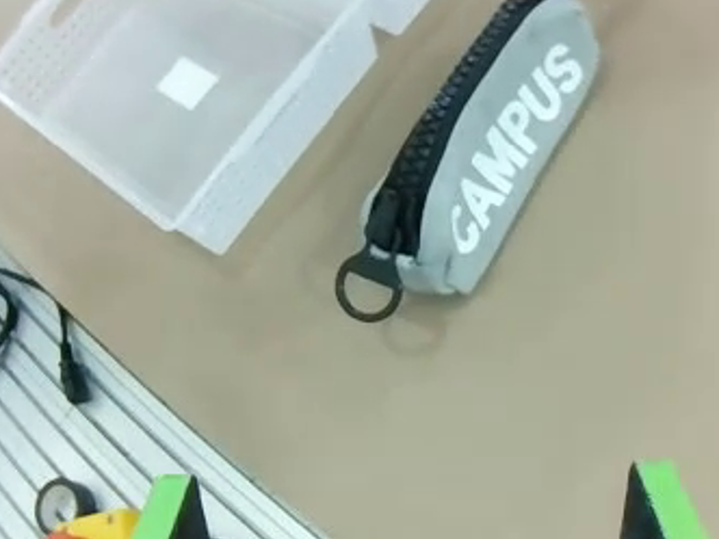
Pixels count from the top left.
1. what depth is point (135, 70) at
Report lengths in m. Reply in plain English.
0.660 m, roughly.
2. How far into the scene is point (349, 230), counting from the camera in m? Reply in plain English.
Approximately 0.536 m.
3. closer to camera: point (100, 481) or point (665, 109)? Reply in plain English.
That would be point (665, 109).
4. Work out how far point (587, 53) is from the camera's viewpoint. Report lengths in m. Reply in plain English.
0.492 m.
5. Which is nearer to us in this shot, point (572, 388) or point (57, 243)? Reply in plain English.
Point (572, 388) is nearer the lens.
